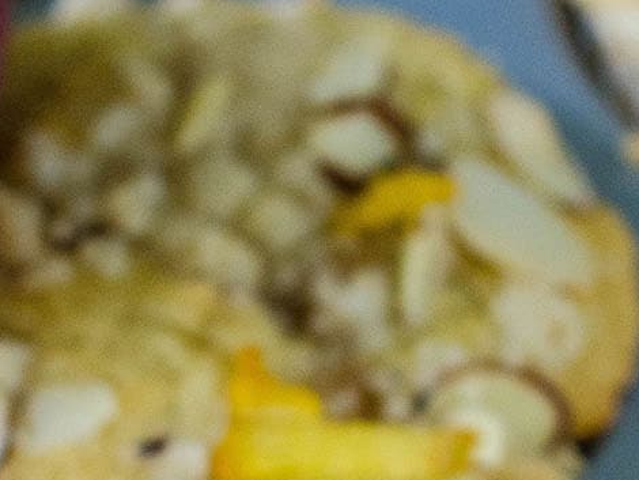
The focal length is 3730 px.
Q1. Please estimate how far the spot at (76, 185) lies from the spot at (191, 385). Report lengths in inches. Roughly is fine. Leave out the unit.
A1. 1

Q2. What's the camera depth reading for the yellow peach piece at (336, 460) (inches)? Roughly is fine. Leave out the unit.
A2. 14

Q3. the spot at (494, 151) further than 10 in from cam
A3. Yep

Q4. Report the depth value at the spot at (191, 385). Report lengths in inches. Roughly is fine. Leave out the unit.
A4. 14

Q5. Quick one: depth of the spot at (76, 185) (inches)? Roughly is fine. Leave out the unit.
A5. 15

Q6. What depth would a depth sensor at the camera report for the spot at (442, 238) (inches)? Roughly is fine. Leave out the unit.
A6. 15

